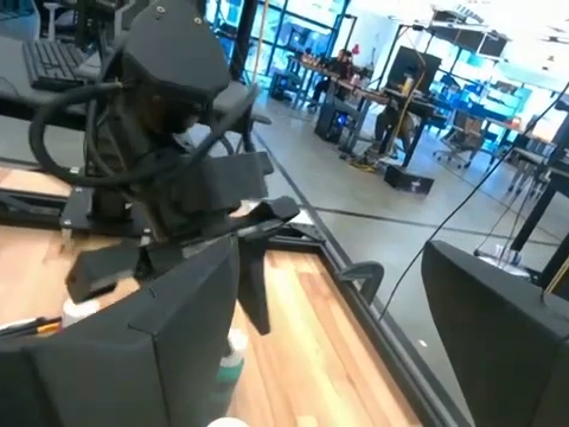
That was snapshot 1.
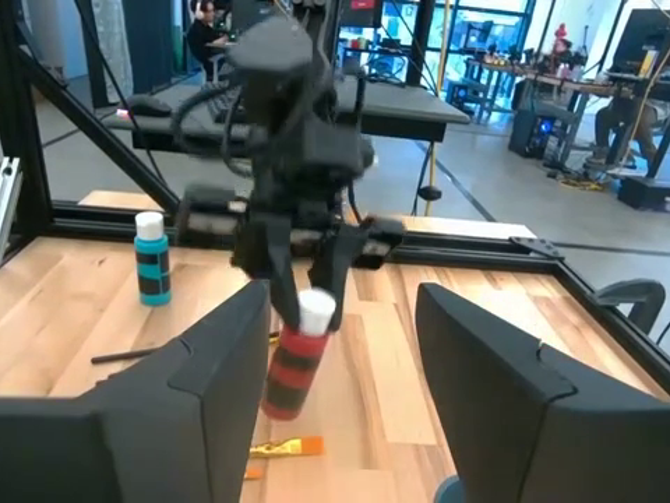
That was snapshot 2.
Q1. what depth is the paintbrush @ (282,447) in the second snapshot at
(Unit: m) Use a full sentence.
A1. The camera sees the paintbrush @ (282,447) in the second snapshot at a depth of 0.34 m.

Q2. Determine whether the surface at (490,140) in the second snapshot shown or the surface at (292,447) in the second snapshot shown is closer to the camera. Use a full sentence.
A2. Checking the surface at (490,140) in the second snapshot shown against the surface at (292,447) in the second snapshot shown, the one with less depth is the surface at (292,447) in the second snapshot shown.

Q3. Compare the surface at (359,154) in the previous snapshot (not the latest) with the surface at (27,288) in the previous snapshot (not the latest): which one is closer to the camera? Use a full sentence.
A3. Comparing the surface at (359,154) in the previous snapshot (not the latest) and the surface at (27,288) in the previous snapshot (not the latest), the smaller distance from the camera belongs to the surface at (27,288) in the previous snapshot (not the latest).

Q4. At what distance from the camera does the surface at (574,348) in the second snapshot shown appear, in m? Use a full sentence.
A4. The z-distance from the camera to the surface at (574,348) in the second snapshot shown is 0.51 m.

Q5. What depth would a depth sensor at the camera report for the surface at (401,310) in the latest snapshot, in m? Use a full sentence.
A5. The surface at (401,310) in the latest snapshot has a depth from the camera of 0.53 m.

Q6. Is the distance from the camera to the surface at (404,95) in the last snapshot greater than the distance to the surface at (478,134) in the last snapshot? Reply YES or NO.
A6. NO

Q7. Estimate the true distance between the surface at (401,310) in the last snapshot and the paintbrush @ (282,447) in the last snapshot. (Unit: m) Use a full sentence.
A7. The real-world distance between the surface at (401,310) in the last snapshot and the paintbrush @ (282,447) in the last snapshot is approximately 0.24 m.

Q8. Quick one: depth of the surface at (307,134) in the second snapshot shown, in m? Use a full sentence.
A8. The depth of the surface at (307,134) in the second snapshot shown is 0.31 m.

